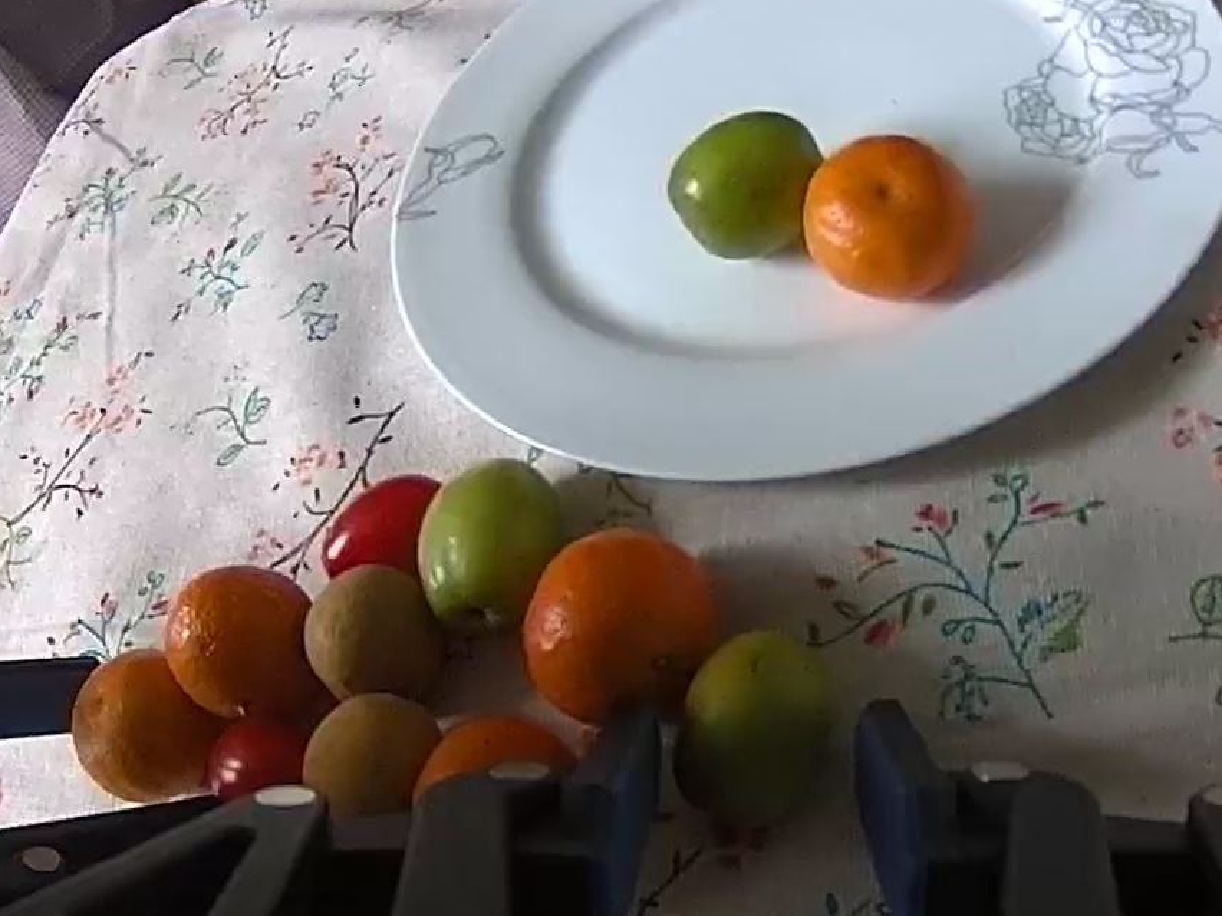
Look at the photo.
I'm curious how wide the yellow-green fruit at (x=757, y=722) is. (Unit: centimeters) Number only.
2
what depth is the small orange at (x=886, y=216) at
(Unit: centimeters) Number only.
19
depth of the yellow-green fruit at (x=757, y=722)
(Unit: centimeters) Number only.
16
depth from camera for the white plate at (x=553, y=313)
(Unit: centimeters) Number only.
23
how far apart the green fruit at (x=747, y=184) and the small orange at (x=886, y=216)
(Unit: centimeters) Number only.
3
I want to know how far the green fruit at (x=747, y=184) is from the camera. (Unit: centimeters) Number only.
21
